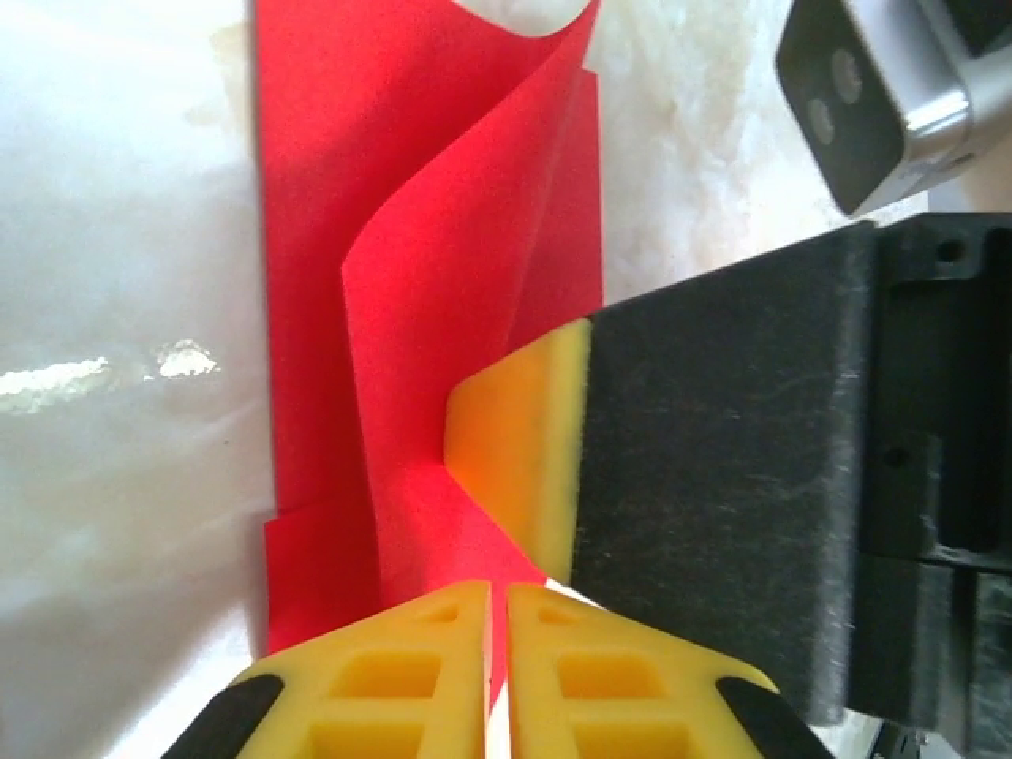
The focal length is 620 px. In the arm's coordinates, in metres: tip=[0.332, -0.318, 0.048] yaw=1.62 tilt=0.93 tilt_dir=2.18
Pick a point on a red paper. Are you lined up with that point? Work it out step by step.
Red paper: at (397, 237)
Spot straight below the gripper: (501, 611)
Gap right in the image ~ 0.003 m
Gap up in the image ~ 0.061 m
Image right, in the arm's axes = (cos(yaw), sin(yaw)) = (cos(1.62), sin(1.62)) = (-0.049, 0.999)
Image up, in the arm's axes = (-sin(yaw), cos(yaw)) = (-0.999, -0.049)
Move = gap right * image right + gap up * image up = 0.003 * (-0.049, 0.999) + 0.061 * (-0.999, -0.049) = (-0.061, 0.000) m
New position = tip + move = (0.332, -0.318) + (-0.061, 0.000) = (0.271, -0.318) m
Distance to move = sqrt((-0.061)**2 + 0.000**2) = 0.061 m
Lined up (within 0.02 m)? 0.061 >= 0.02, so no
